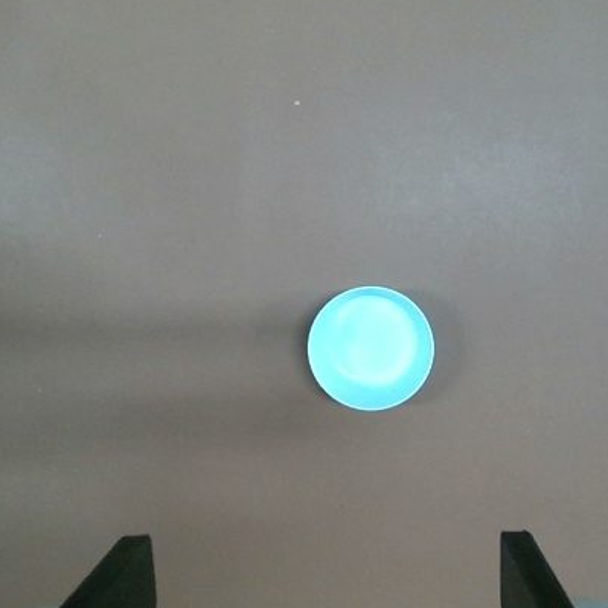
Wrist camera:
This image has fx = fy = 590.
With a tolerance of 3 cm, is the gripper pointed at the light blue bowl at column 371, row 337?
Yes.
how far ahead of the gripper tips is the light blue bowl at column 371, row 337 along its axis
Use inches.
17.1 in ahead.
